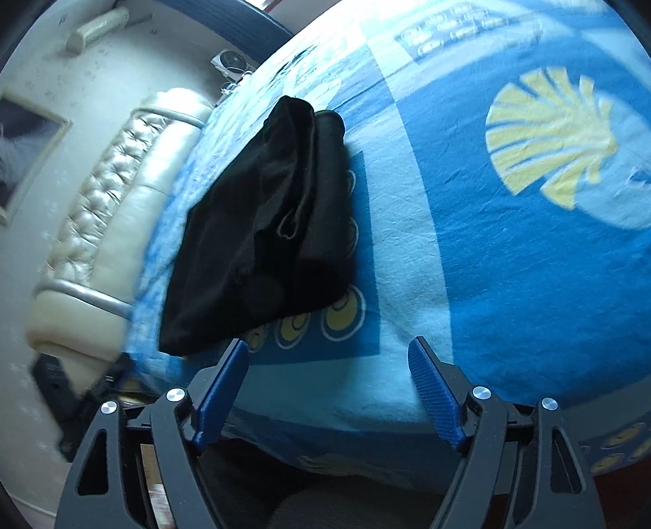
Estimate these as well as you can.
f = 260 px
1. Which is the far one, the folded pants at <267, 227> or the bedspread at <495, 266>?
The folded pants.
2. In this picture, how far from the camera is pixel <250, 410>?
~0.183 meters.
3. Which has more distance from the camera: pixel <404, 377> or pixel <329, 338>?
Pixel <329, 338>.
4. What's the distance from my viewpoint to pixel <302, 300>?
~0.157 meters.
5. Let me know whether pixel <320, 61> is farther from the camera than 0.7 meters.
No.
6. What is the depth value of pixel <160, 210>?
~1.083 meters.
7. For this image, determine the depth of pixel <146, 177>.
~1.081 meters.
